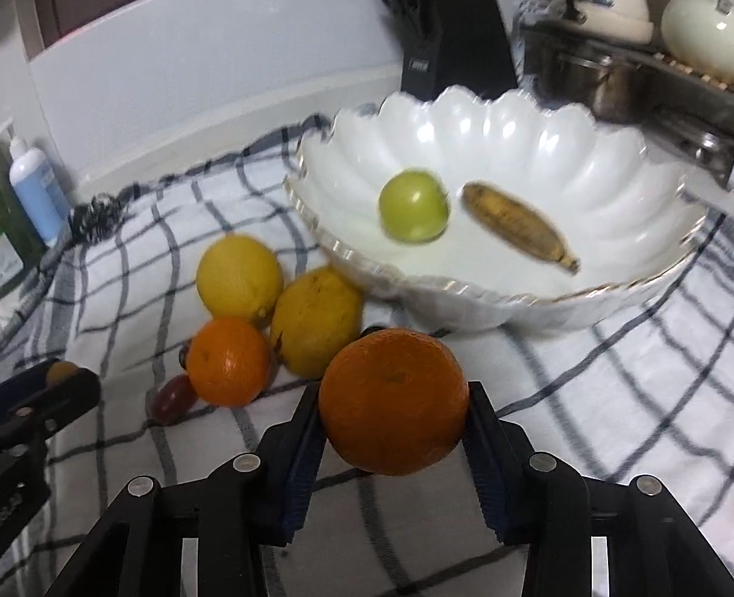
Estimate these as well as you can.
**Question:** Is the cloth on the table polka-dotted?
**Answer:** No, it's checked

**Question:** Can you tell me which is farther away, the spot at <631, 70> or the cloth at <689, 362>? Format: JSON
**Answer:** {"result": "spot at <631, 70>"}

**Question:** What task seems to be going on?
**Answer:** Moving fruit into the bowl

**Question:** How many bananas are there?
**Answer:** Just one

